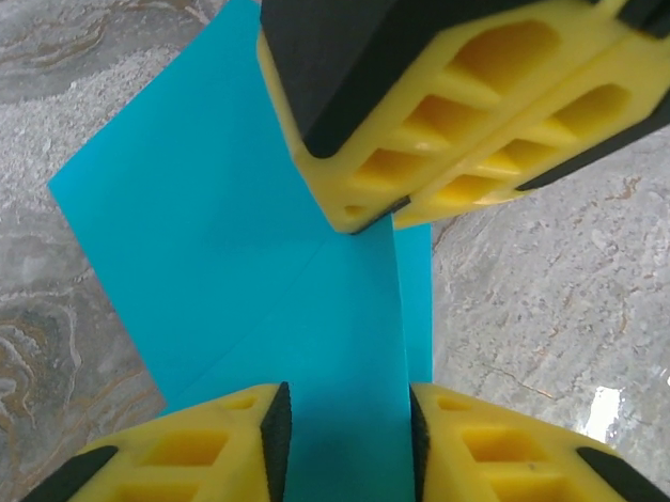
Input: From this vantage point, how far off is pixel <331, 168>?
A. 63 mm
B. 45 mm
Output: A
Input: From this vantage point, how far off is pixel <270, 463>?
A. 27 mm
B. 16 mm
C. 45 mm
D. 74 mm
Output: D
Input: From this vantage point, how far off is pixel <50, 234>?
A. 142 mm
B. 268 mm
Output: A
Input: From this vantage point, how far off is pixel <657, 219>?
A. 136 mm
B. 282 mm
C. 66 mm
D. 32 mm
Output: A
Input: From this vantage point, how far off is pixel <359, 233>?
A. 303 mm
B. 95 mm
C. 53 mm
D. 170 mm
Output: B
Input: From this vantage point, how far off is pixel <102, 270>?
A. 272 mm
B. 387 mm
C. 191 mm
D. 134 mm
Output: D
